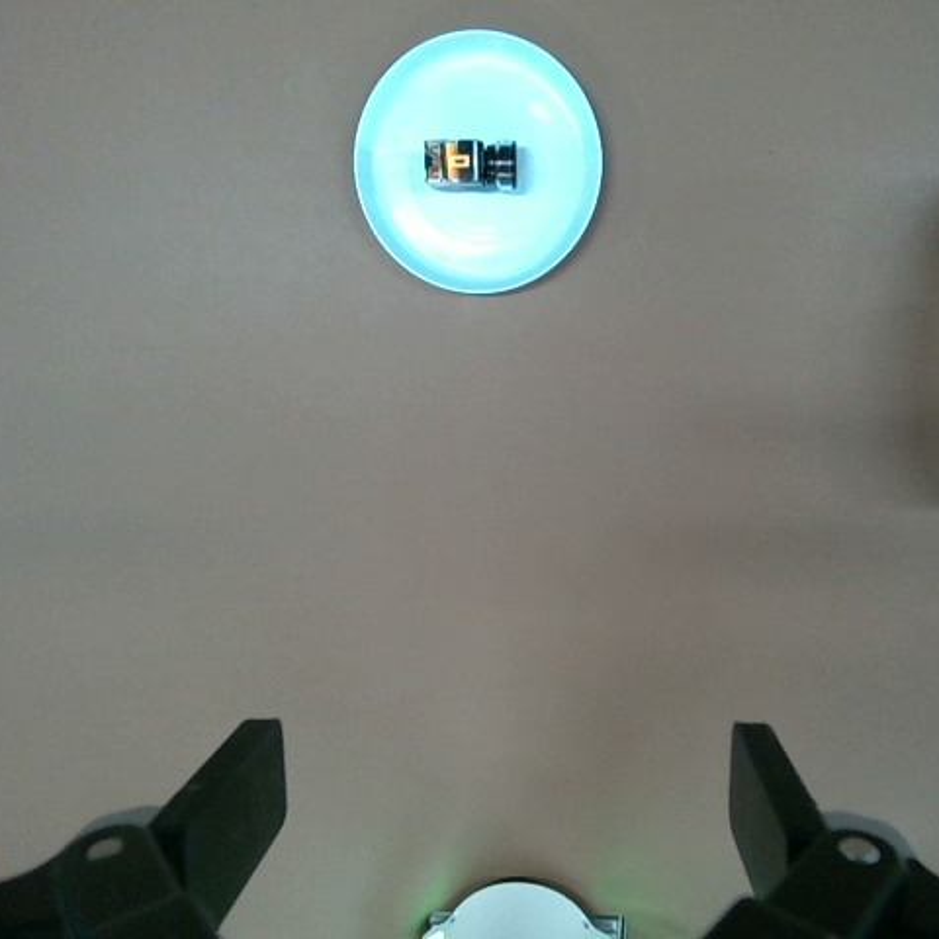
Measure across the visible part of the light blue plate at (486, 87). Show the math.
True size ≈ 18.4 cm
Edge pixels: (355, 161), (601, 161)
Apparent size = 601 − 355 = 246 px
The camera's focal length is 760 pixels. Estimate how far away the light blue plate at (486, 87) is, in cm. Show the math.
Distance = focal length × true size ÷ apparent size = 760 × 18.4 ÷ 246 = 56.8 cm
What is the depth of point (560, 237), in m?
0.576
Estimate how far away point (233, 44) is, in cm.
56.5
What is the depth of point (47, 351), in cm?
61.9
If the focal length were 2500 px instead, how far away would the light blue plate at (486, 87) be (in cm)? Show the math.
Distance = focal length × true size ÷ apparent size = 2500 × 18.4 ÷ 246 = 187.0 cm
